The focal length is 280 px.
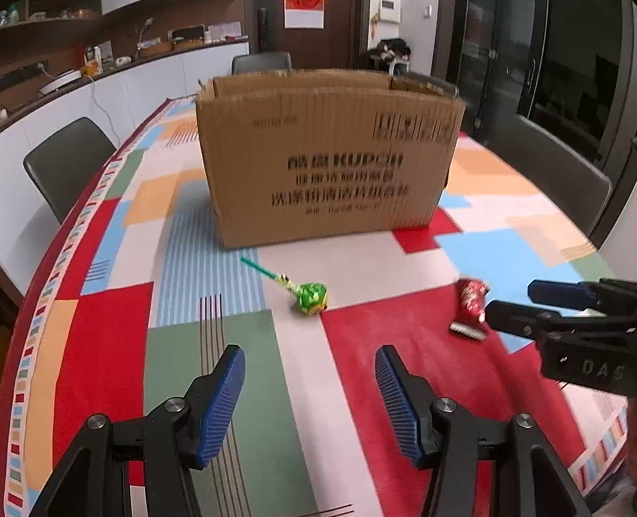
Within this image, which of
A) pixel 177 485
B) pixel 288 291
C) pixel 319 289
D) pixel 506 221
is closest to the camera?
pixel 177 485

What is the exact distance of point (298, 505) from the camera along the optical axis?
4.73 inches

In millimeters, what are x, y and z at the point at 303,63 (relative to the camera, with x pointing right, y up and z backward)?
(-113, 1715, -2046)

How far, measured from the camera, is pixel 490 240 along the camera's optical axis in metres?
0.306

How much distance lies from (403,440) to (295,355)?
13.2cm

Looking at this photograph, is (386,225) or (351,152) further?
(386,225)

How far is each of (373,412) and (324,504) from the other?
0.233ft

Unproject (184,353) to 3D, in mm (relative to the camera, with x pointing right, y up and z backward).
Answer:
(-103, -72, -192)

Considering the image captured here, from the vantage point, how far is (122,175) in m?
0.411

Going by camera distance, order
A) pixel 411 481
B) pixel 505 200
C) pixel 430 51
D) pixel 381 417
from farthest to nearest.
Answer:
pixel 430 51
pixel 505 200
pixel 381 417
pixel 411 481

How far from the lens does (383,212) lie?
27.9 centimetres

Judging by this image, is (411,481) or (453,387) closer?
(411,481)

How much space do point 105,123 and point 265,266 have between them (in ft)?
5.368

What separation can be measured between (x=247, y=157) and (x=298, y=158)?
4.1 centimetres

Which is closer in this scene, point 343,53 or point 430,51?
point 430,51

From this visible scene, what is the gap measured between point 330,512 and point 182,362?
0.150 metres

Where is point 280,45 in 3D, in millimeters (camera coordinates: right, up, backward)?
(-301, 1810, -1880)

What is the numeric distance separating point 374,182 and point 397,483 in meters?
0.241

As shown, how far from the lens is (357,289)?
0.800ft

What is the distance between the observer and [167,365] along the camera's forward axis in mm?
183

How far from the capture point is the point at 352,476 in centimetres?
13.5

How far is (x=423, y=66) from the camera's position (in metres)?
1.678

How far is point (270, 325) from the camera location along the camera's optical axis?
0.215 meters
